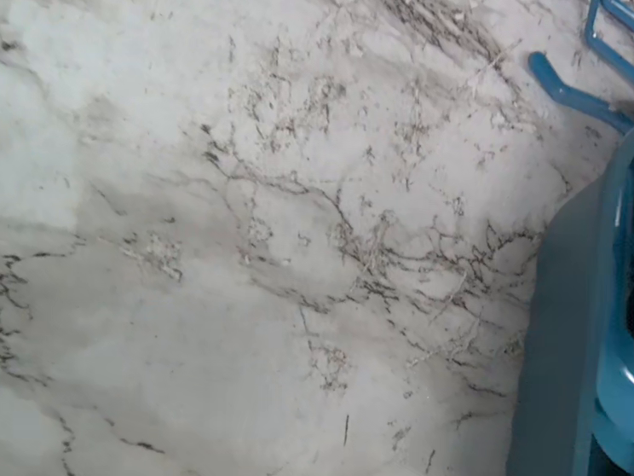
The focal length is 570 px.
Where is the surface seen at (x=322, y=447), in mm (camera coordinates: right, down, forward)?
(3, 71, 200)

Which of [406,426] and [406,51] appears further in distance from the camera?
[406,51]

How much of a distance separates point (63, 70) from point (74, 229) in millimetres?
52

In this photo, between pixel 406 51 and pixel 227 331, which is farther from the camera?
pixel 406 51

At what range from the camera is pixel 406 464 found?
203mm

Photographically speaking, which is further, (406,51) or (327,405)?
(406,51)

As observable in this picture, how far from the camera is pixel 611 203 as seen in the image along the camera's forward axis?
0.170 m

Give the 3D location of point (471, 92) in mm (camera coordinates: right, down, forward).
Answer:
(69, -58, 248)

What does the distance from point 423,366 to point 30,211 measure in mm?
143

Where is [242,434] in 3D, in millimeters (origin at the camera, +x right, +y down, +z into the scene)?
(-24, 64, 197)

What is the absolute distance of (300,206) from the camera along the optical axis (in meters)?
0.221

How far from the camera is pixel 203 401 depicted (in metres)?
0.198

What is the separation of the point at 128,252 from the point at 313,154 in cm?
7.4

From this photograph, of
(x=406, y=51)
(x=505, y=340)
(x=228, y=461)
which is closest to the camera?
(x=228, y=461)

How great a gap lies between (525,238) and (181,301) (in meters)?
0.140

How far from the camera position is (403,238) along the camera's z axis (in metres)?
0.225

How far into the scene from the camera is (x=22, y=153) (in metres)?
0.209

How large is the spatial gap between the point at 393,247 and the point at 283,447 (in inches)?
3.20

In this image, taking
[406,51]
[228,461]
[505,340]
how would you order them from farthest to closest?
[406,51], [505,340], [228,461]

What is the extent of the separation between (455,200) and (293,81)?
0.254 ft

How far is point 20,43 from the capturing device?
218 mm

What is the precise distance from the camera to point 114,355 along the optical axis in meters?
0.197

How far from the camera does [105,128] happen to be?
0.216 meters
